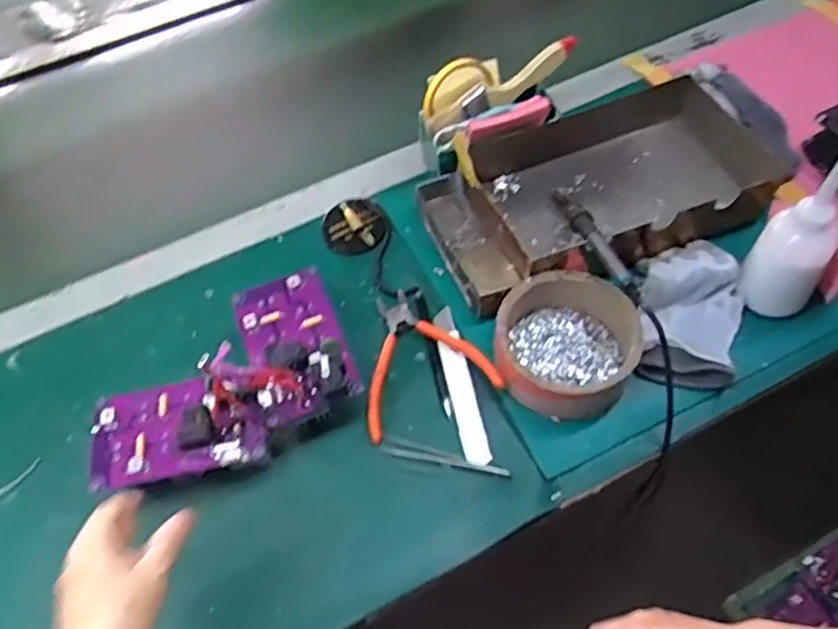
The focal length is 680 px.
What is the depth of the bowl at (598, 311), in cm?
61.0
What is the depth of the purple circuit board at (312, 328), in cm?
59.1
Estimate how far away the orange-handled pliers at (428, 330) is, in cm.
63.5
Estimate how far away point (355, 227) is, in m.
0.716
